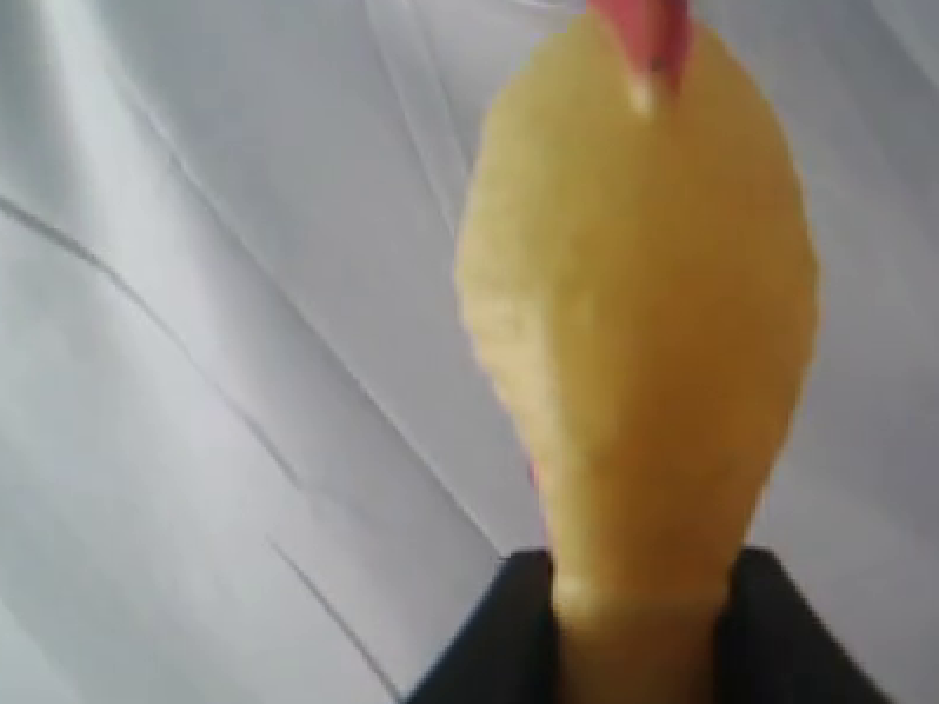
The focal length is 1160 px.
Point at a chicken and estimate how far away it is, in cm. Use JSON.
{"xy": [638, 271], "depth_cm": 9.6}
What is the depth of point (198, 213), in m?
0.568
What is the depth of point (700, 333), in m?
0.097
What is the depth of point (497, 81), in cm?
51.5
